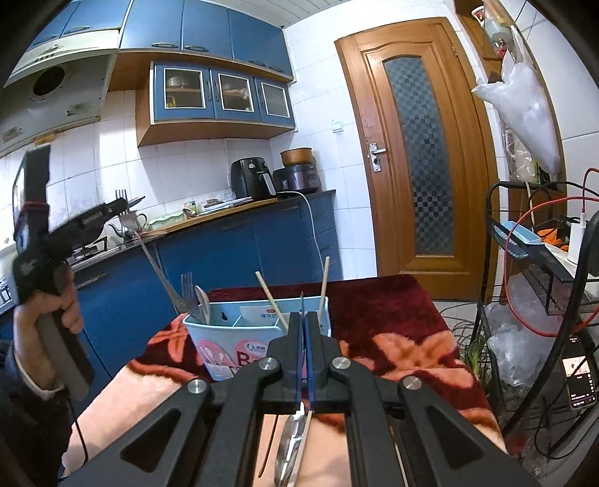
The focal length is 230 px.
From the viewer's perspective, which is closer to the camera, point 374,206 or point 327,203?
point 374,206

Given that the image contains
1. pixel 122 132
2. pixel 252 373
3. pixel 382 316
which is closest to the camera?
pixel 252 373

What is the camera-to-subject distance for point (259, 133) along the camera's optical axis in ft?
4.964

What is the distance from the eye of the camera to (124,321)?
612 millimetres

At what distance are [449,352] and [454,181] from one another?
119.8cm

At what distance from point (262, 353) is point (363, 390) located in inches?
8.40

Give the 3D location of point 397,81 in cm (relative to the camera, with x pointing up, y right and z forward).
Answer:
(108.0, 58.7, 98.5)

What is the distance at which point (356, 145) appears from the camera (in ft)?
4.495

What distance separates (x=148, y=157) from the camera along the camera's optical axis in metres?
1.027

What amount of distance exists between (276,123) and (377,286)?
1.392 m

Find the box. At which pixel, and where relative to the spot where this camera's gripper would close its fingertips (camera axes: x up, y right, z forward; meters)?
(225, 336), offset (-0.056, -0.091, 0.127)

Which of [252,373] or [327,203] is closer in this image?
[252,373]

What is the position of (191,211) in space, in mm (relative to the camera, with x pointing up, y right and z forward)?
(263, -580, 1112)

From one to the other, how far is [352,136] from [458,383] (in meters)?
1.529

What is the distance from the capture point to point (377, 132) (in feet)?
3.851

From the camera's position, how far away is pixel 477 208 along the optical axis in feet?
3.346

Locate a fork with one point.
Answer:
(146,253)

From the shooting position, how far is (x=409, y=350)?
0.291 m

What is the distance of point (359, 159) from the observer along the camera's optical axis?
1.394m
